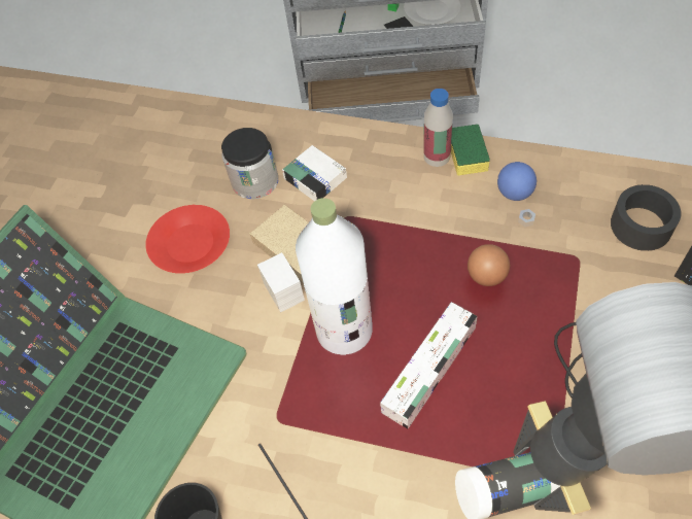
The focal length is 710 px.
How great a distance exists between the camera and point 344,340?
3.430ft

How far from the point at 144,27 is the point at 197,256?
162.3cm

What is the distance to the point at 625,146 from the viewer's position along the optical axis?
207.5 centimetres

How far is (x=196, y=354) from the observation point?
1.094m

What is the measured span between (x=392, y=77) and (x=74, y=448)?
5.265 ft

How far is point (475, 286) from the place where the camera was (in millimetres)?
1132

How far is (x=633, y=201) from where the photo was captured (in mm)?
1173

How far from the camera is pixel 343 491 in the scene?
973 mm

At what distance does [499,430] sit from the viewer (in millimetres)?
1000

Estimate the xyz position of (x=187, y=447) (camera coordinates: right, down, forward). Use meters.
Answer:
(-0.222, 0.266, 1.019)

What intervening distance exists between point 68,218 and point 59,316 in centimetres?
25.7

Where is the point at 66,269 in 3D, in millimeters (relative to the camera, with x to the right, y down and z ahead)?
(-413, 15, 1081)

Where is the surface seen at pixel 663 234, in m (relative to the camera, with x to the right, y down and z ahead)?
(0.508, -0.040, 1.106)

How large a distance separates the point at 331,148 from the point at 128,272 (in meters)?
0.419

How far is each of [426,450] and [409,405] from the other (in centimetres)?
7.0

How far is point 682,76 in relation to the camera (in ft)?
7.269

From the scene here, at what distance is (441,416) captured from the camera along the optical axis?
40.11 inches
